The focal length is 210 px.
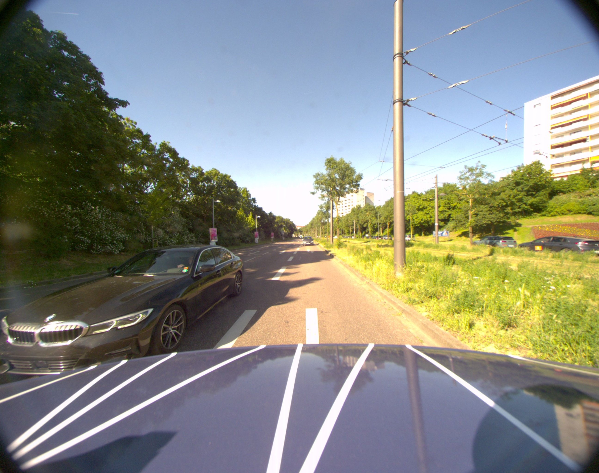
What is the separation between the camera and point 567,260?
36.7 feet

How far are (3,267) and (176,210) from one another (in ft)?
47.4

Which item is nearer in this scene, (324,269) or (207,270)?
(207,270)

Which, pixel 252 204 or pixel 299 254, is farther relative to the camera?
pixel 252 204

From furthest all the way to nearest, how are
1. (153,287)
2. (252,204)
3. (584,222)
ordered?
1. (252,204)
2. (584,222)
3. (153,287)

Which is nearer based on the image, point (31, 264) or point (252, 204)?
point (31, 264)

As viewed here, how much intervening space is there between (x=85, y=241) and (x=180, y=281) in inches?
599

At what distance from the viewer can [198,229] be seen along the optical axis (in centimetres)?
2855

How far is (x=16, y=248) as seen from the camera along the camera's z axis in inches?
448

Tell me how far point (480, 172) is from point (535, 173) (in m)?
27.5

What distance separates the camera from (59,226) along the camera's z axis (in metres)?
12.7

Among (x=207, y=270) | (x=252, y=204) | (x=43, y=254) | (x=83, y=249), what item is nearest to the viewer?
(x=207, y=270)

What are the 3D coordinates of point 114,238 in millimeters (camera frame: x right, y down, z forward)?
(-13650, -12, 15385)

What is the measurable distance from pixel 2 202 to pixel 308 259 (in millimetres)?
16857

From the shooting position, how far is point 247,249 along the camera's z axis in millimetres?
29886

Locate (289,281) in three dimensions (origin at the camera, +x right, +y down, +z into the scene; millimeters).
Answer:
(-414, 1610, 7888)

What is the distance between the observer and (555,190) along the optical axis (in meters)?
36.3

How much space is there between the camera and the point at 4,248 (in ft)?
35.8

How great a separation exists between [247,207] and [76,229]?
42.0 metres

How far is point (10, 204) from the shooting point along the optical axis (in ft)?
36.3

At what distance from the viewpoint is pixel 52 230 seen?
40.7 ft

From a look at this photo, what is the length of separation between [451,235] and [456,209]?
6.60 metres

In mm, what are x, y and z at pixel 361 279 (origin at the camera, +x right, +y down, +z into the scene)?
(2076, 1391, 7170)
